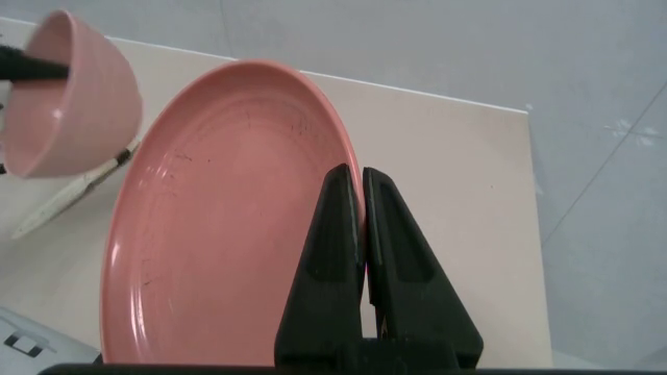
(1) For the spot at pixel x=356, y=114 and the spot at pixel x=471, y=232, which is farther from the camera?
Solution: the spot at pixel x=356, y=114
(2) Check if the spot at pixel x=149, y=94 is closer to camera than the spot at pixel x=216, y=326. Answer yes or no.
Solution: no
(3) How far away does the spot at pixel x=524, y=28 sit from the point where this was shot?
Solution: 50.1 cm
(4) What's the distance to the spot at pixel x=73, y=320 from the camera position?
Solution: 33.7 cm
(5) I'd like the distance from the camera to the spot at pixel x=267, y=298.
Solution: 14.3 cm
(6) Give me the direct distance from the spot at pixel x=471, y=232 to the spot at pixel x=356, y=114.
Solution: 28.2 cm
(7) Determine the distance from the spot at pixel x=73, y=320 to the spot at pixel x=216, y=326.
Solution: 28.4 cm
